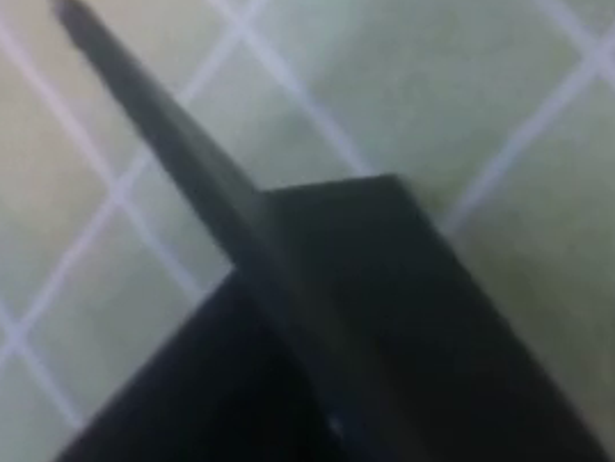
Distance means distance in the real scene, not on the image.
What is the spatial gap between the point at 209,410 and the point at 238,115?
50mm

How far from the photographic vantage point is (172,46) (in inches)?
9.05

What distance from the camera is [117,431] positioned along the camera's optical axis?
20.4cm

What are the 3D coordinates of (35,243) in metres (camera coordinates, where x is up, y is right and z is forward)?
(-0.002, -0.049, 0.254)

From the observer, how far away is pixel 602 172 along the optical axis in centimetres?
18.7

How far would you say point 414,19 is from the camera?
20.2 centimetres

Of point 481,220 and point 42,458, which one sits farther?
point 42,458

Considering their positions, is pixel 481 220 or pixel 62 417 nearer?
pixel 481 220

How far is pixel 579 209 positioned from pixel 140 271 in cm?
8.3

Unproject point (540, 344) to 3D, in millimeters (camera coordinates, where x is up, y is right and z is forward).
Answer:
(-16, 33, 196)

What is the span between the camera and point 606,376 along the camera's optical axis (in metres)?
0.19

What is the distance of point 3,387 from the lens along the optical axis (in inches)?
10.30

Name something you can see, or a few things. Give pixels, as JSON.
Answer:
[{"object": "thin lid", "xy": [330, 355]}]

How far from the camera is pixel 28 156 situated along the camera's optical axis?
0.25 m

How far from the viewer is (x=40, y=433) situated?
10.14 inches

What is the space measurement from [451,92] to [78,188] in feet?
0.26

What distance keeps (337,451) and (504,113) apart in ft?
0.18
